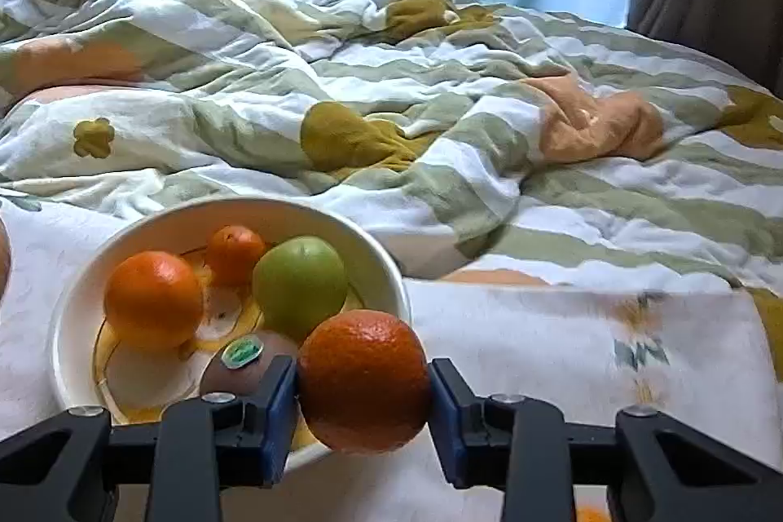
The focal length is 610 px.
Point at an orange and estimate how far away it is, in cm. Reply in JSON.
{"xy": [365, 382], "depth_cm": 11.5}
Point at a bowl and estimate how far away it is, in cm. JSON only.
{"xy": [179, 228], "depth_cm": 36.8}
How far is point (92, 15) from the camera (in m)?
0.907
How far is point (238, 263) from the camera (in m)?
0.344
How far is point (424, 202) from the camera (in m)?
0.599
